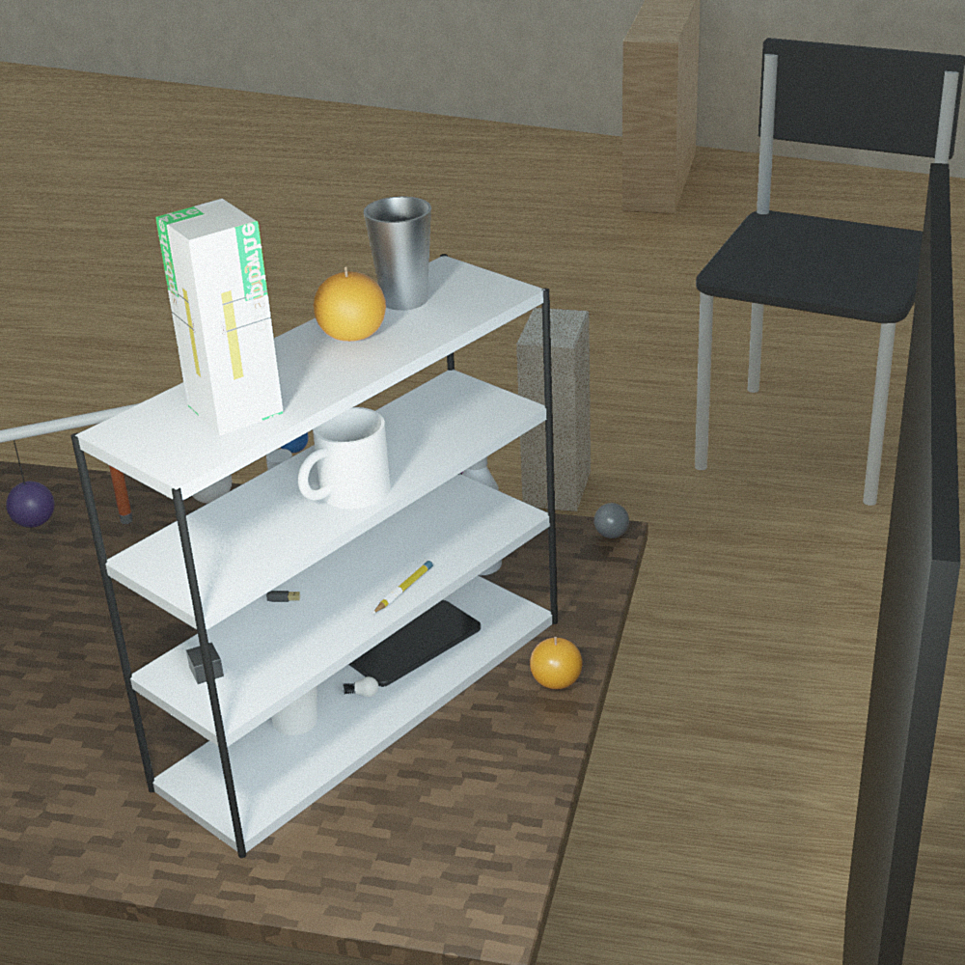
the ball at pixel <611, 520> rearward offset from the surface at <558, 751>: 0.31 m
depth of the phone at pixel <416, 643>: 1.85 m
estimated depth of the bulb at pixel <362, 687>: 1.77 m
